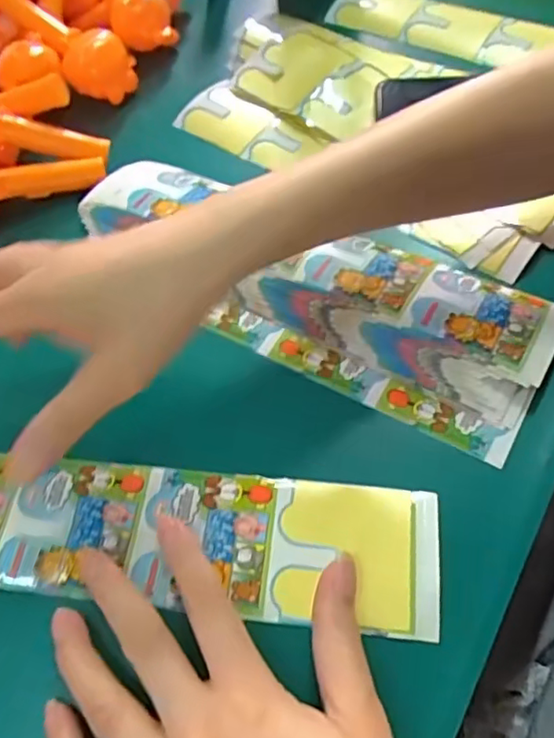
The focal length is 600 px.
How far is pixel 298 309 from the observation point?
12.86 inches

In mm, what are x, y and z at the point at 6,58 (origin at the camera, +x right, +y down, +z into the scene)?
(-194, -223, 426)

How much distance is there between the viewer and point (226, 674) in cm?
22.4

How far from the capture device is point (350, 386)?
0.31 m

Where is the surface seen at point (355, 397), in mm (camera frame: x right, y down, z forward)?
(40, 14, 307)

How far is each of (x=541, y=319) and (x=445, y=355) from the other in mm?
56

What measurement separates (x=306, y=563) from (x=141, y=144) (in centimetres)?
32.4

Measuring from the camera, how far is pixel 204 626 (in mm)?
239

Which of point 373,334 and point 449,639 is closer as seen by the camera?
point 449,639

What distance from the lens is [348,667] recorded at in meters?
0.23

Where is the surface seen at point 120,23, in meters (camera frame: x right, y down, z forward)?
(-0.122, -0.271, 0.465)

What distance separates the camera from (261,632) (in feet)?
0.84

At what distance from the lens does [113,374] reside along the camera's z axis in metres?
0.24

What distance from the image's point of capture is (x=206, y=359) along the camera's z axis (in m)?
0.33

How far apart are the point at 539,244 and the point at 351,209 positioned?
0.15 metres

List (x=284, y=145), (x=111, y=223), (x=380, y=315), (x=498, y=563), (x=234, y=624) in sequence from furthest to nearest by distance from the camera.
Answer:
(x=284, y=145) → (x=111, y=223) → (x=380, y=315) → (x=498, y=563) → (x=234, y=624)

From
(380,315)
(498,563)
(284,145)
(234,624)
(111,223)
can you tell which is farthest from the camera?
(284,145)

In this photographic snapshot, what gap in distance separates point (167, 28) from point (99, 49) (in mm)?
59

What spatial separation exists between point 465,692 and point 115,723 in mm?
134

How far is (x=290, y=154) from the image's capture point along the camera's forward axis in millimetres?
405

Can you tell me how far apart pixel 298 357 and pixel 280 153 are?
0.17 metres

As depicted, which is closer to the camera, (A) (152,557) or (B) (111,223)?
(A) (152,557)

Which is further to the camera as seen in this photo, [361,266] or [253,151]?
[253,151]
